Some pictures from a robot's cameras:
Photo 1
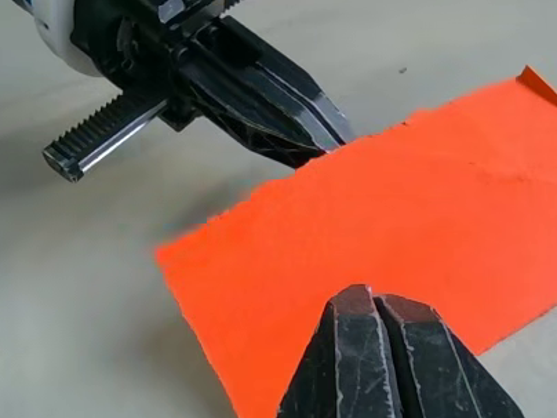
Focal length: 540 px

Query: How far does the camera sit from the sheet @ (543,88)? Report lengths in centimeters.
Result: It's about 19.0 cm away.
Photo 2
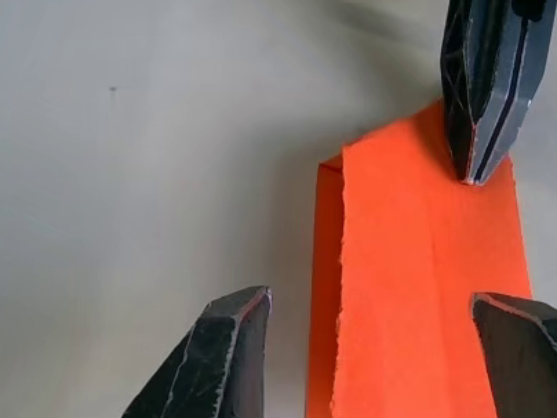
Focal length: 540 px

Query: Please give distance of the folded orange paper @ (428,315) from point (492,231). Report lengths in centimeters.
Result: ~4.5 cm
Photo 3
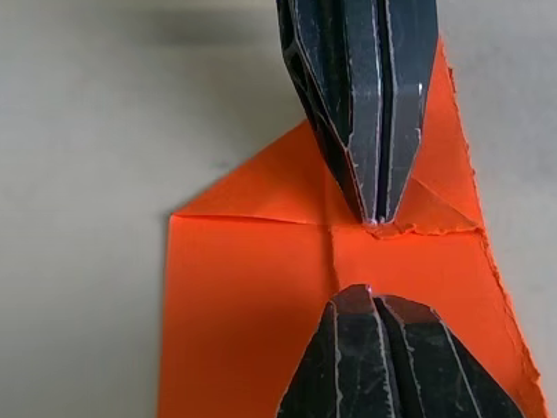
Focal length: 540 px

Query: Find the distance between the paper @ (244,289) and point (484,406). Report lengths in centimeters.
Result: Around 6.2 cm.
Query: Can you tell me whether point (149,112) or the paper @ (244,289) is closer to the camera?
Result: The paper @ (244,289) is nearer the lens.
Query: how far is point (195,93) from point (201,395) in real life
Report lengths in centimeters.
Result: Straight line: 7.4 cm.
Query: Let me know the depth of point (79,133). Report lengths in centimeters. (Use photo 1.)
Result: Around 20.1 cm.
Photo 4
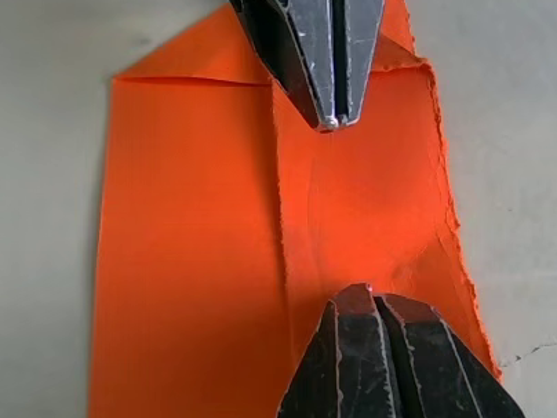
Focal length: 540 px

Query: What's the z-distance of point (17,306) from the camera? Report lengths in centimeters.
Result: Point (17,306) sits about 10.2 cm away.
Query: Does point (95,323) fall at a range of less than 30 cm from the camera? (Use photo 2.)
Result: yes
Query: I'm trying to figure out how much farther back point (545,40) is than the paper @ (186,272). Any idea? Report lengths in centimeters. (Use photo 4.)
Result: 3.3 cm more distance.
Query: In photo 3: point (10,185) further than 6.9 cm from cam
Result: yes
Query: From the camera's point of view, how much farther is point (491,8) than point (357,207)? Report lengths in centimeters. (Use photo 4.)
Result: Something like 3.1 cm.
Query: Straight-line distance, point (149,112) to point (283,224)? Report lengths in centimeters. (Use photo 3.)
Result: The distance is about 4.4 cm.
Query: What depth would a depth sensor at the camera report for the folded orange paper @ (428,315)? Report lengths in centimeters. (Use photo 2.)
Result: The camera is 15.0 cm from the folded orange paper @ (428,315).
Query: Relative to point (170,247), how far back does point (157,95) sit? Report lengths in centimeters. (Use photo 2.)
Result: Approximately 2.3 cm.
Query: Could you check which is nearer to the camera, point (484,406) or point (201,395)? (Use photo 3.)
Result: I'd say point (484,406).
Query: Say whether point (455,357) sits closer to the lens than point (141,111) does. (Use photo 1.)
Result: yes
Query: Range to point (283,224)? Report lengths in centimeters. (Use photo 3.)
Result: Roughly 12.4 cm.
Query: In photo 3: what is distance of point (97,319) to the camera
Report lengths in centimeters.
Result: Depth: 11.1 cm.
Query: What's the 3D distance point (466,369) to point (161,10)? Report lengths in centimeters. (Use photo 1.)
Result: Close to 15.8 cm.
